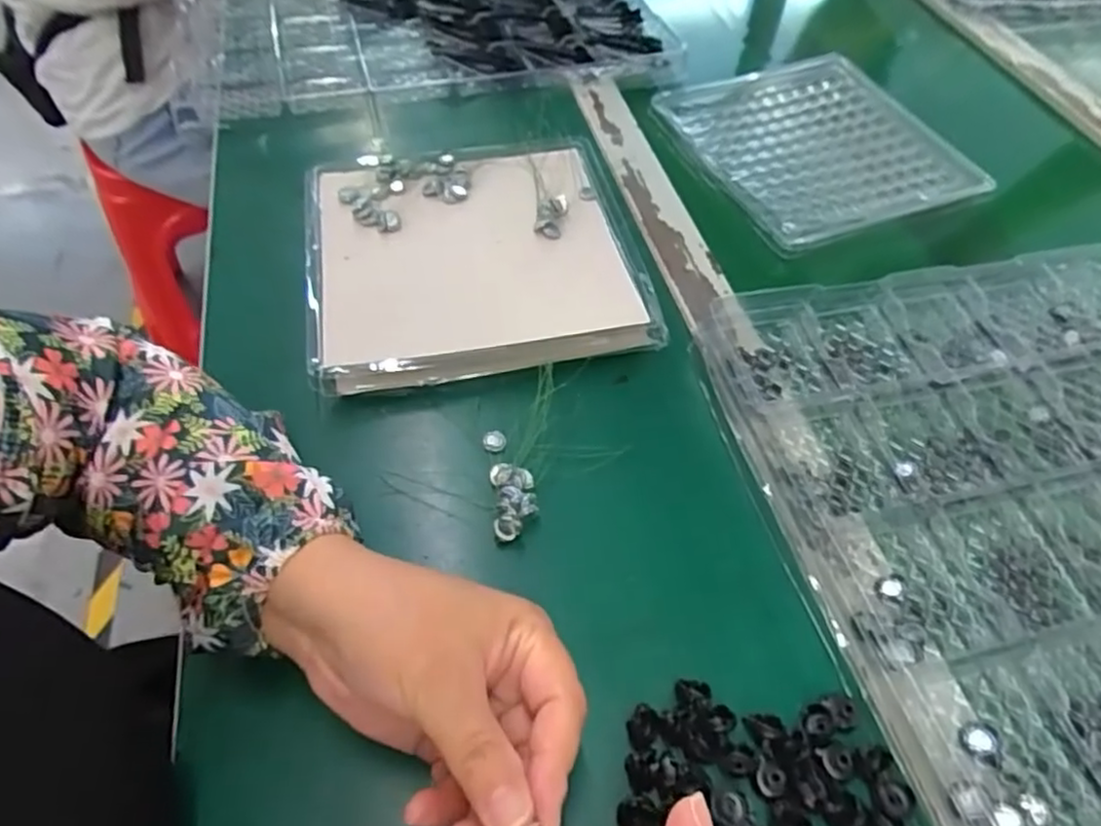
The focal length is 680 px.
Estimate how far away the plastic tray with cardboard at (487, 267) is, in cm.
45.1
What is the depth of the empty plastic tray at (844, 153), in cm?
58.6
